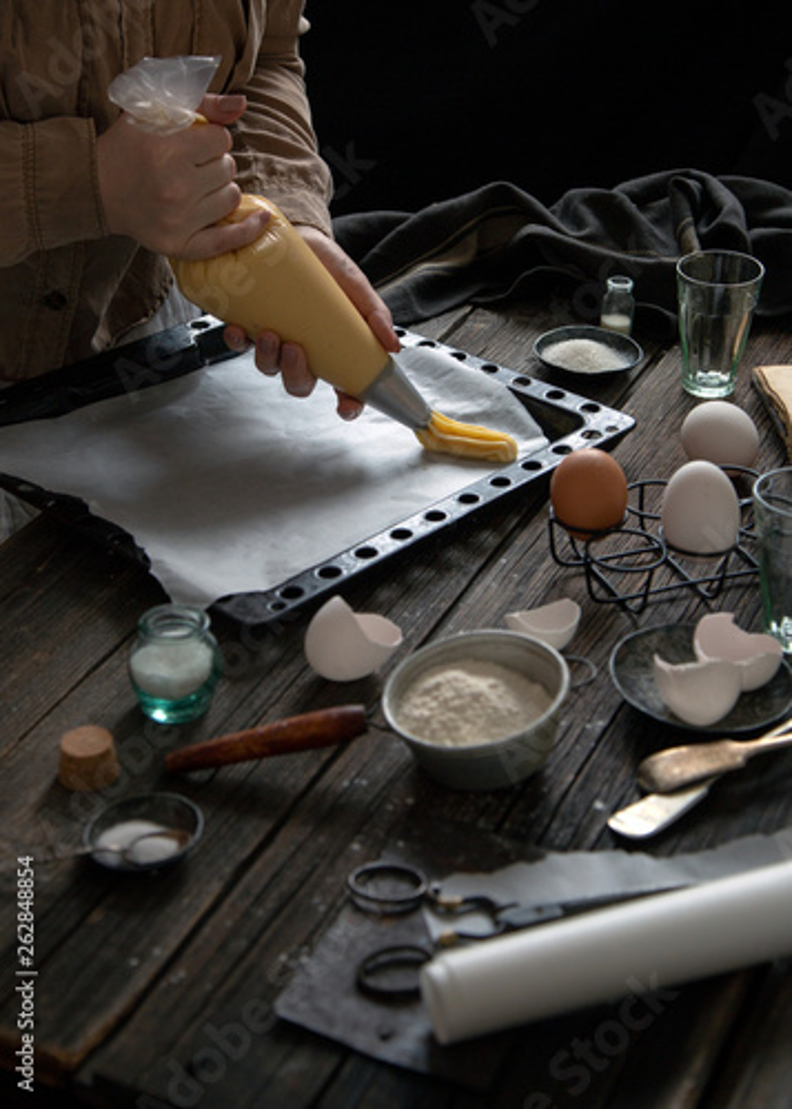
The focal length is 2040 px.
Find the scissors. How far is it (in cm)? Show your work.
Pixel: (418, 892)
Edges: (364, 910), (675, 888)
Apparent size = sqrt((675 - 364)**2 + (910 - 888)**2) = 312 px
True size ~ 14.9 cm
Depth = focal length * true size / apparent size = 2040 * 14.9 / 312 = 97.4 cm
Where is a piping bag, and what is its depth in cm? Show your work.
Pixel: (291, 282)
Edges: (118, 78), (491, 460)
Apparent size = sqrt((491 - 118)**2 + (460 - 78)**2) = 534 px
True size ~ 34.4 cm
Depth = focal length * true size / apparent size = 2040 * 34.4 / 534 = 131.4 cm
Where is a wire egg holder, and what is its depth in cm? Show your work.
Pixel: (651, 555)
Edges: (555, 560), (753, 540)
Apparent size = sqrt((753 - 555)**2 + (560 - 540)**2) = 199 px
True size ~ 12.1 cm
Depth = focal length * true size / apparent size = 2040 * 12.1 / 199 = 124.0 cm
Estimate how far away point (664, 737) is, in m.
1.094
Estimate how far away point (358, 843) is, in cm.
103.3
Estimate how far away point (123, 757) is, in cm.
110.0
